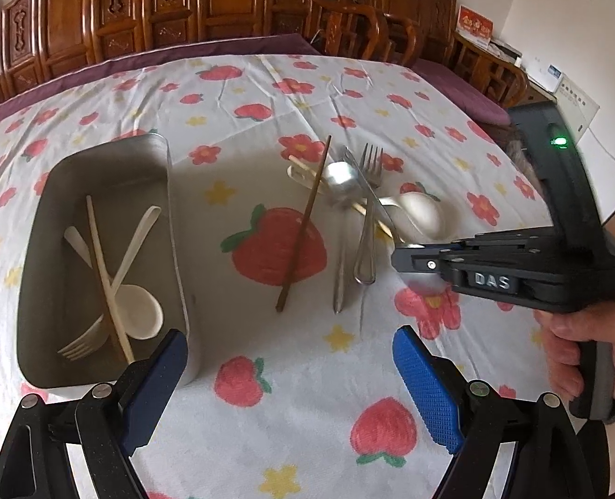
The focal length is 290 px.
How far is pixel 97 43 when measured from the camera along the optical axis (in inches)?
26.49

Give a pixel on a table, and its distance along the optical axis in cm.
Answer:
(300,402), 16.8 cm

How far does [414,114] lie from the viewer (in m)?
0.436

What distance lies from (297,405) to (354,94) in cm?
45.7

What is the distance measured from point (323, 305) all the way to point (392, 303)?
0.057 meters

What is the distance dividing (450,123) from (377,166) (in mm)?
267

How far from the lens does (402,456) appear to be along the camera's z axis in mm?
153

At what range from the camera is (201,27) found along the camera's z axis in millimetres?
822

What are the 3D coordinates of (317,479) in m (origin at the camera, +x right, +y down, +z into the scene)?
(0.009, 0.145, 0.139)

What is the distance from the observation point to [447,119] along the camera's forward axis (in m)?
0.459

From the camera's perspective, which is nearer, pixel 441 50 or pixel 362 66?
pixel 362 66

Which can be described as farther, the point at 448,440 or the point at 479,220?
the point at 479,220

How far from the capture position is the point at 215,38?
88.1 cm

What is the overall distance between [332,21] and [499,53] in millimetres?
1148

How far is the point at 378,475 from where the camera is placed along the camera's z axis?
0.144 metres

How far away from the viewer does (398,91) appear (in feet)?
1.607

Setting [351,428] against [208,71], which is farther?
[208,71]

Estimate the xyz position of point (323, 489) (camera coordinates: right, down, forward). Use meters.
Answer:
(0.013, 0.152, 0.135)
